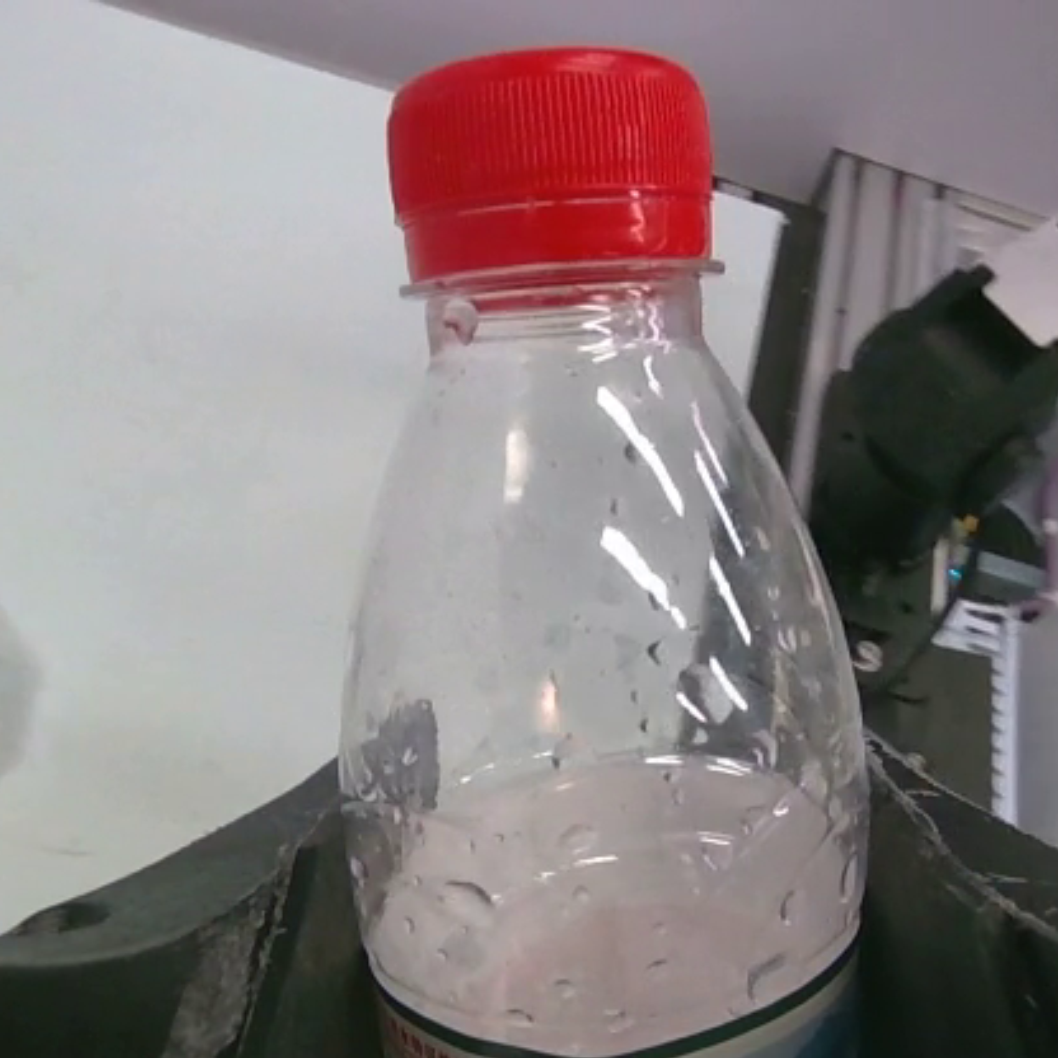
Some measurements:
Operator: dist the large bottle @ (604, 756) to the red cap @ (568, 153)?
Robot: Roughly 5.4 cm.
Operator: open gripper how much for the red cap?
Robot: 1.8 cm wide.
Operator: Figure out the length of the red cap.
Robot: Approximately 3.2 cm.
